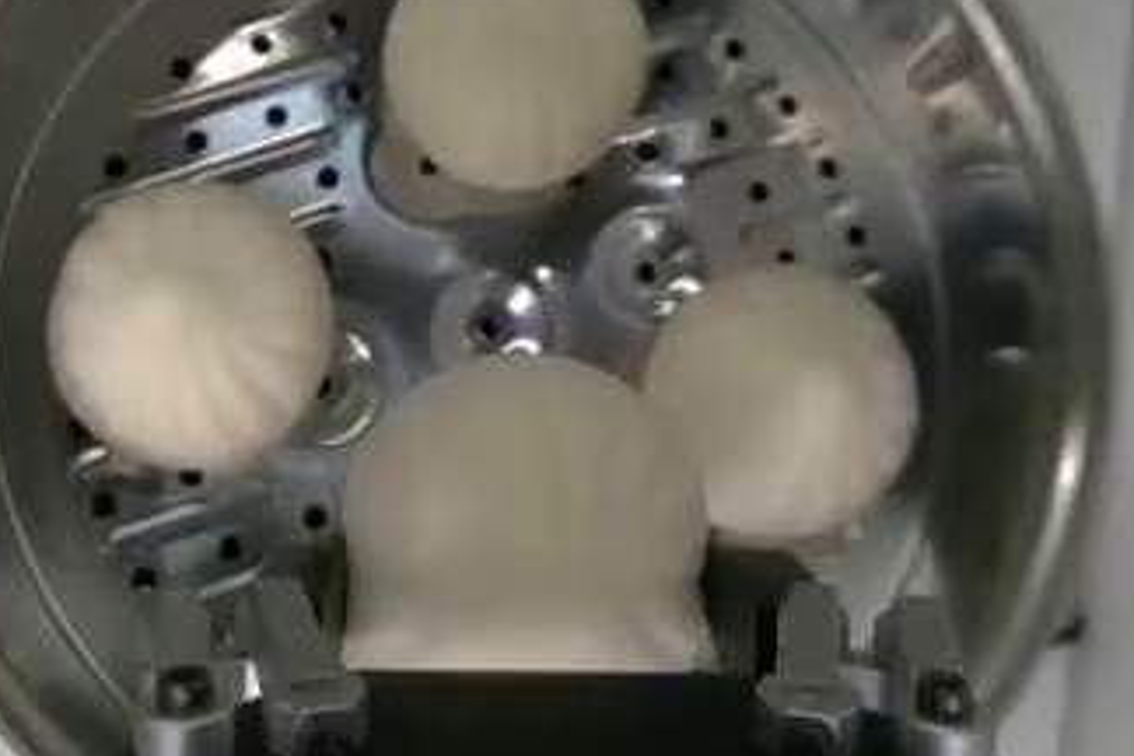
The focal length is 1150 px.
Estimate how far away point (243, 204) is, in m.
0.306
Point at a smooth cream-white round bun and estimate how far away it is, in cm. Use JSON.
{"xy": [190, 316], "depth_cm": 28.7}
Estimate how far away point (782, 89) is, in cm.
35.8
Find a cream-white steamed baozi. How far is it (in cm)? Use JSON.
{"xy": [782, 379], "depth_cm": 29.3}
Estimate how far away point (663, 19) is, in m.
0.362
